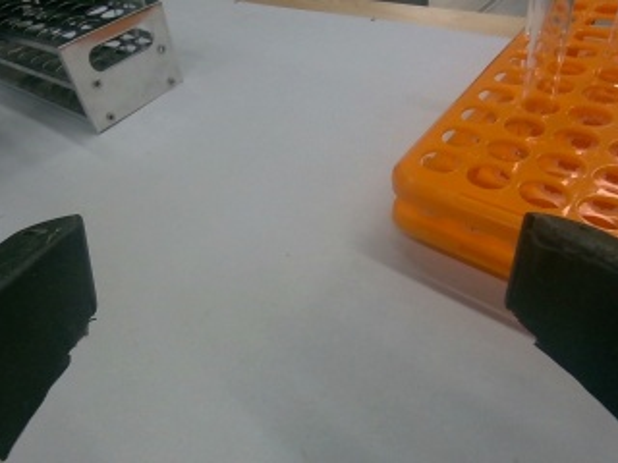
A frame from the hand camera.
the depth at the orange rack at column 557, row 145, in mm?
206 millimetres
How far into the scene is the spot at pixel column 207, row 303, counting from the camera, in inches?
8.5 inches
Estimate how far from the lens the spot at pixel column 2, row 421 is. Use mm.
56 millimetres
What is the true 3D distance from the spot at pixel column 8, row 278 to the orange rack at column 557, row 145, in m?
0.223 metres
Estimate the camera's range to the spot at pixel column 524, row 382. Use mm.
179 millimetres
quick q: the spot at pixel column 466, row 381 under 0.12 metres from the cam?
No
